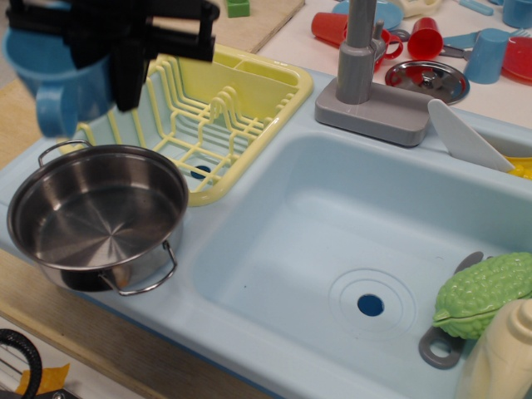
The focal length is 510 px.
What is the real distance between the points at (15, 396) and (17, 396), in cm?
0.1
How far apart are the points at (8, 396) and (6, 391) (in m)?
0.003
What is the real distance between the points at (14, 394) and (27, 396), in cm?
0.7
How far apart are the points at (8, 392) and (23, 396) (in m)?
0.008
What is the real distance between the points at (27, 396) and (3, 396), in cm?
1.2
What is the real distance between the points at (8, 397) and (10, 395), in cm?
0.1
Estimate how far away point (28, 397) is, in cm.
25.6
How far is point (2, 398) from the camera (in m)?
0.256
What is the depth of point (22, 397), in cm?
25.6
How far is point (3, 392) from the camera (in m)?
0.258
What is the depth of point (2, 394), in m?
0.258
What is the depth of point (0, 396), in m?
0.257
